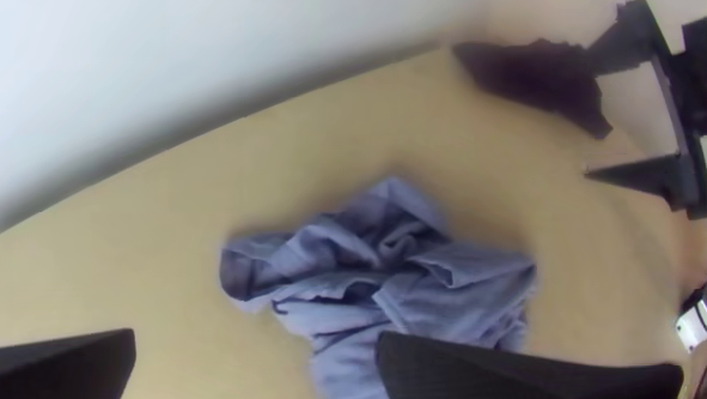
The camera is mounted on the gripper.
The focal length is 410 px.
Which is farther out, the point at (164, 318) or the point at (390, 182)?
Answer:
point at (390, 182)
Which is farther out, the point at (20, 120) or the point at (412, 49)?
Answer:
point at (412, 49)
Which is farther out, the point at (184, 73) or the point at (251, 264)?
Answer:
point at (184, 73)
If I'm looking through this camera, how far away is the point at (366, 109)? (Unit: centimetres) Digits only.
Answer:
64.8
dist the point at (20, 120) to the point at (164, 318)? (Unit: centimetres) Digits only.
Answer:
45.9
